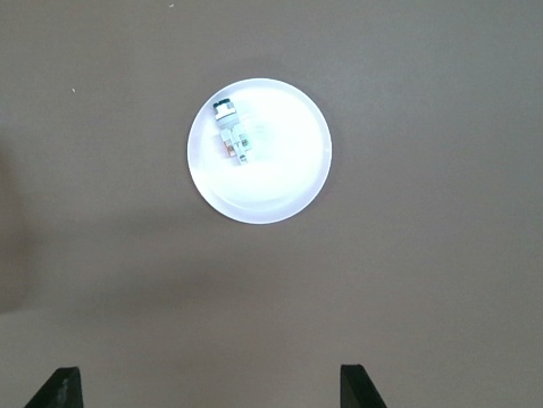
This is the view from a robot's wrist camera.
Question: How far off is the pink plate at <289, 184> from whoever took this picture? Answer in a sentence.
Answer: Looking through the camera, the pink plate at <289, 184> is about 58.5 cm away.

Question: Next, the distance between the pink plate at <289, 184> and the spot at pixel <103, 185>. Answer in a sentence.
Answer: Between the pink plate at <289, 184> and the spot at pixel <103, 185>, the distance is 24.8 cm.

Question: How far does the spot at pixel <240, 121> lie from the point of view of this shot? Answer in a sentence.
Answer: The spot at pixel <240, 121> lies at roughly 57.0 cm from the camera.

Question: distance from camera to the spot at pixel <81, 165>? Answer in a sentence.
Answer: The spot at pixel <81, 165> lies at roughly 57.2 cm from the camera.

Question: Calculate the distance from the spot at pixel <491, 218> to the spot at pixel <234, 269>. Answer in a sentence.
Answer: In the real scene, the spot at pixel <491, 218> and the spot at pixel <234, 269> are separated by 34.9 cm, point to point.

